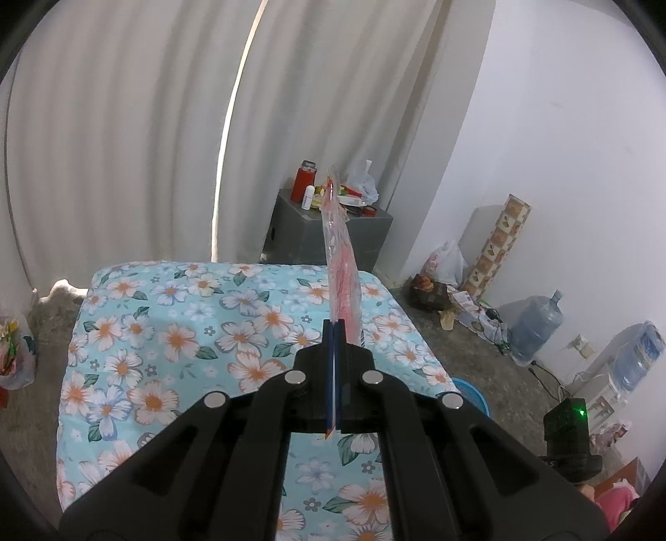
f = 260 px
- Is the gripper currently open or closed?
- It appears closed.
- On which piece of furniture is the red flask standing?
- The red flask is standing on the grey cabinet in the corner.
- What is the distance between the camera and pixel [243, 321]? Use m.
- 0.374 m.
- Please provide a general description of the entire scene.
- The photo shows a room with a bed covered in light blue floral fabric, in front of long pale curtains. A black gripper extends from the bottom of the view, with a translucent pinkish plastic item at its tip. Along the white wall on the right are large water bottles, a tall patterned box-like object, bags and cables on a grey floor.
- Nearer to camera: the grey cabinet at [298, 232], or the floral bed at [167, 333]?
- The floral bed.
